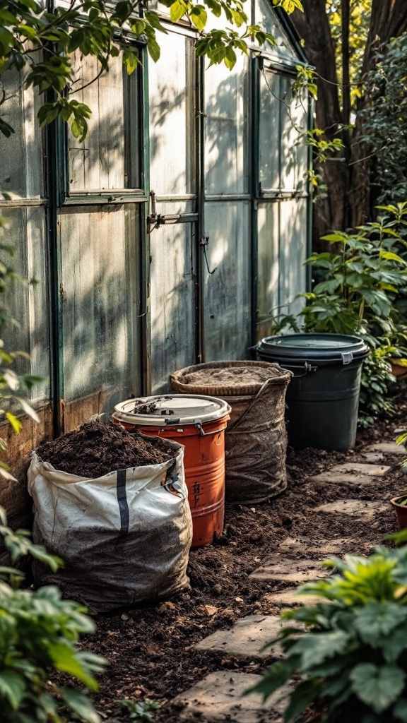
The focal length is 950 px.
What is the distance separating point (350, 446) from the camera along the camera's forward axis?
7570 mm

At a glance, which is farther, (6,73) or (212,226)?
(212,226)

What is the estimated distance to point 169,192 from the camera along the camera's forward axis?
246 inches

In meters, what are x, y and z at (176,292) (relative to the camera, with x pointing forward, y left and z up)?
(6.39, 0.18, 0.46)

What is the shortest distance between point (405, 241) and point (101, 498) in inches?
240

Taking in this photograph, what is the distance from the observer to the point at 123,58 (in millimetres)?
4605

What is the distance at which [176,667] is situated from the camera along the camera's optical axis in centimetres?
395

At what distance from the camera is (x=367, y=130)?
34.2 feet

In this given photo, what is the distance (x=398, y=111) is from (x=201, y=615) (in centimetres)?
712

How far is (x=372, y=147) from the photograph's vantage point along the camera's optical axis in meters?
10.5

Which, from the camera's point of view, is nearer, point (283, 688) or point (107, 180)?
point (283, 688)

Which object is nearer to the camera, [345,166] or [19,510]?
[19,510]

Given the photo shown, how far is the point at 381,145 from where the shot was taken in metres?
10.2

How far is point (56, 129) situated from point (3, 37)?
4.62 feet

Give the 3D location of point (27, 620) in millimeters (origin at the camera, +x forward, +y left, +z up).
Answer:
(2559, 472, -698)

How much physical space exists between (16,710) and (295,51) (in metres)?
7.24

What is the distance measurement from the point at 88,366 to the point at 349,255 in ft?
13.8

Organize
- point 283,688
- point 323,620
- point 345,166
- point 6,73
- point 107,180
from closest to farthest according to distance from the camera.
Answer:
1. point 323,620
2. point 283,688
3. point 6,73
4. point 107,180
5. point 345,166

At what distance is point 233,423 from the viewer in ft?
19.5

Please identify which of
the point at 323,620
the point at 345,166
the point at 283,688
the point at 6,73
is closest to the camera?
the point at 323,620

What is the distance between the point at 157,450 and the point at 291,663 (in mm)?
2316

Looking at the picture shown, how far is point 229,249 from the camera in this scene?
732 centimetres

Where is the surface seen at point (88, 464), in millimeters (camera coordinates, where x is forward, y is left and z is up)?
(4492, 542, -489)
